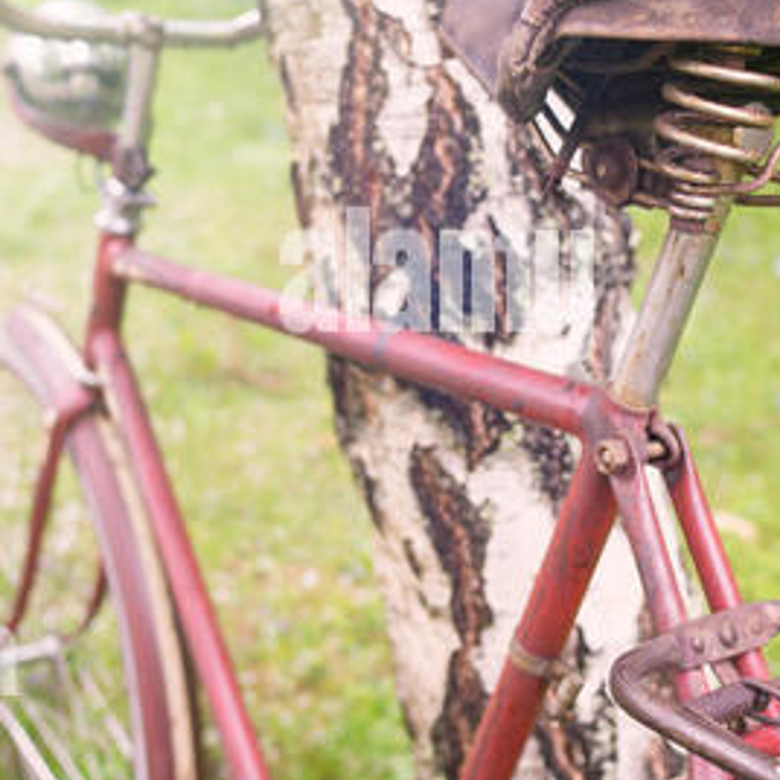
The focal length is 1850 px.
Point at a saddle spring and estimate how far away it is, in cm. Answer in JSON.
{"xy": [708, 132], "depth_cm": 86.3}
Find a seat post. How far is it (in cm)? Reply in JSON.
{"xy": [673, 292], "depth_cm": 94.1}
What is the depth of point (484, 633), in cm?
122.7
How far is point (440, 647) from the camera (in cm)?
125.4
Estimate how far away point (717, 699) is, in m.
0.90
